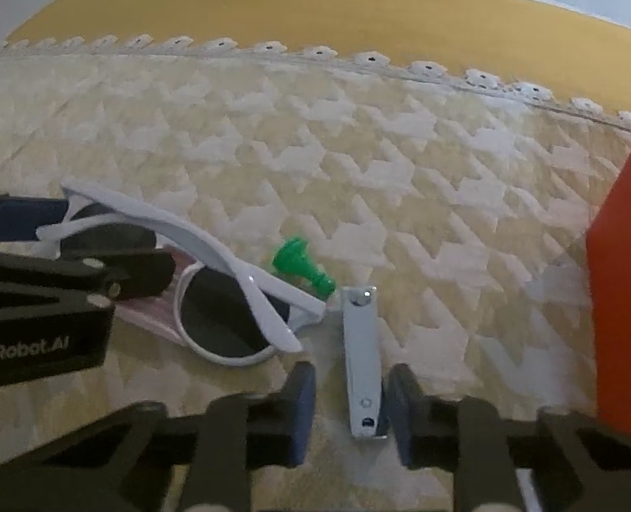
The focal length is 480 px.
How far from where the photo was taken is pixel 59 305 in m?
0.108

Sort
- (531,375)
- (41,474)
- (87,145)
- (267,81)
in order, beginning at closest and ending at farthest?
(41,474) → (531,375) → (87,145) → (267,81)

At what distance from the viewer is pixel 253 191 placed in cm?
22.7

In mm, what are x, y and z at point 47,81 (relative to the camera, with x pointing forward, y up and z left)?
(305, 127, 199)

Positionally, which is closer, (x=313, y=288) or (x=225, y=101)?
(x=313, y=288)

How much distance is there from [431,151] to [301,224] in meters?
0.081

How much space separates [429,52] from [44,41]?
1.053 ft

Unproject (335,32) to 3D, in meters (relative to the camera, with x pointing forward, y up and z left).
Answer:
(0.318, 0.156, -0.012)

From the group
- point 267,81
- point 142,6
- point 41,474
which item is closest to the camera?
point 41,474

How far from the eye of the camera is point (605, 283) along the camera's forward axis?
17.3cm

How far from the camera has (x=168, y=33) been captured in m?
0.332

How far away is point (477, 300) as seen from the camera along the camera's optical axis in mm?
188

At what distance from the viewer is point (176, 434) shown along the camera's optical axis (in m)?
0.082

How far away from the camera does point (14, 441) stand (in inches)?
6.08

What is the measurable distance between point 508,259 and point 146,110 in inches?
8.53

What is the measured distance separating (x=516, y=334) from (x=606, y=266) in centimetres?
4.8

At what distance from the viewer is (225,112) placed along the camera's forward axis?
0.265 metres

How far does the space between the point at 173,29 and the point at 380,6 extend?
0.524 feet

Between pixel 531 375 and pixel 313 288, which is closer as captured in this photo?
pixel 531 375

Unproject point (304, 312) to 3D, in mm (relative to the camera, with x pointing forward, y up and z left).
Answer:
(174, -20, 4)

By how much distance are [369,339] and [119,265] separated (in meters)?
0.090

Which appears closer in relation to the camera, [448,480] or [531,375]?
[448,480]

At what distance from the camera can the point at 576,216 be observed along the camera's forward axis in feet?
0.698
